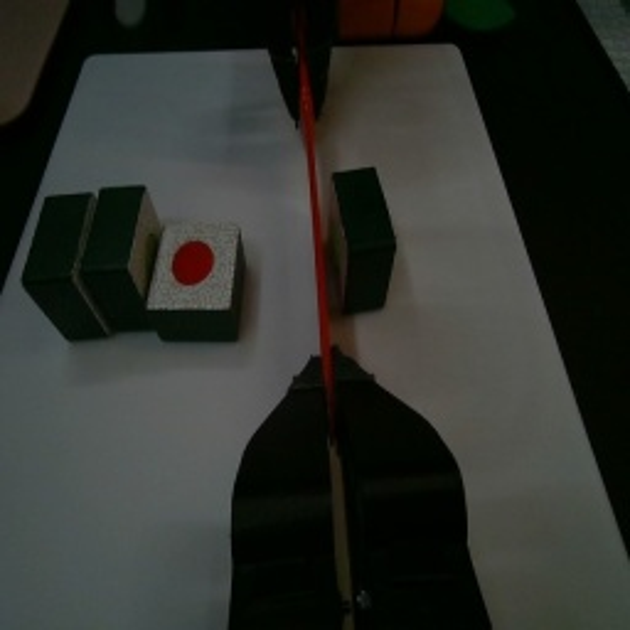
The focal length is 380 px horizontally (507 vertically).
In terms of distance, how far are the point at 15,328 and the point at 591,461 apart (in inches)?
9.26

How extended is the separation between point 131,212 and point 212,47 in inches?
5.34

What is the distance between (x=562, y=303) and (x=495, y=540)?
8.5 cm

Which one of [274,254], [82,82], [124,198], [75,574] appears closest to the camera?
[75,574]

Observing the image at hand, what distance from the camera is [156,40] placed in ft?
0.789

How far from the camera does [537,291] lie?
16.6cm

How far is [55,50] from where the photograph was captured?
23.8cm

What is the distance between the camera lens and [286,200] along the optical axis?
0.613 ft

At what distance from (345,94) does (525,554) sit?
0.189 meters

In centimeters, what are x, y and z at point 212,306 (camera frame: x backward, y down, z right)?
(-14.3, -0.4, -3.9)

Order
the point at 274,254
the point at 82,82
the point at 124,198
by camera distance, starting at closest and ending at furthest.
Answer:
the point at 124,198 → the point at 274,254 → the point at 82,82

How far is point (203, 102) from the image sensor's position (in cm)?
21.6

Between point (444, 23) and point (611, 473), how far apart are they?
0.220 meters

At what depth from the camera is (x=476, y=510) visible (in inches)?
5.21

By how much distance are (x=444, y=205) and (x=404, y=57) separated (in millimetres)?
90

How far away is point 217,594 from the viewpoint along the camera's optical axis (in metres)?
0.123

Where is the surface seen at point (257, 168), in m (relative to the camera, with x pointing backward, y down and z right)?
(-0.196, -0.059, -0.030)

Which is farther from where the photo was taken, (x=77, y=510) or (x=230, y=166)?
(x=230, y=166)

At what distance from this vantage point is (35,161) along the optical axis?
201 millimetres

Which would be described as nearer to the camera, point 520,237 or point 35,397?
point 35,397

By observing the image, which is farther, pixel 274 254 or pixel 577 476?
pixel 274 254

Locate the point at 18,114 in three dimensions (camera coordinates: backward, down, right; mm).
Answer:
(-214, -88, -169)

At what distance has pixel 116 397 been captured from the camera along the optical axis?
149mm
